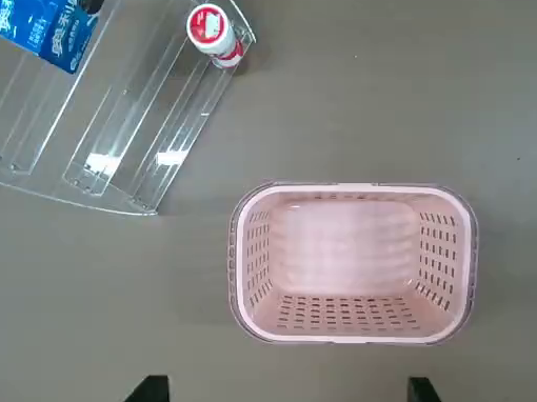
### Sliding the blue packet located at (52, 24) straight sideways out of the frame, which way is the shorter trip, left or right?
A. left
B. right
A

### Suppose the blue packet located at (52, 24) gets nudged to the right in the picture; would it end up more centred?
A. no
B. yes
B

